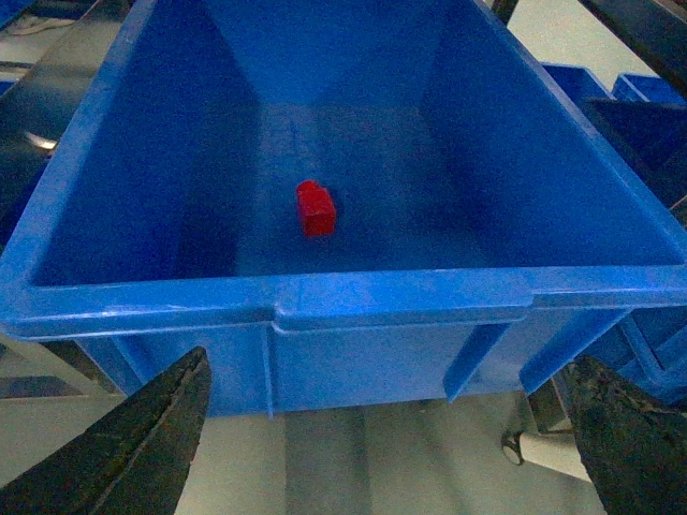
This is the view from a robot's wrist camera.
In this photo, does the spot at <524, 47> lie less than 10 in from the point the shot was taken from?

no

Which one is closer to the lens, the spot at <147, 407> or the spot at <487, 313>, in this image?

the spot at <147, 407>

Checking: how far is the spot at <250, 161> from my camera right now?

20.4 in

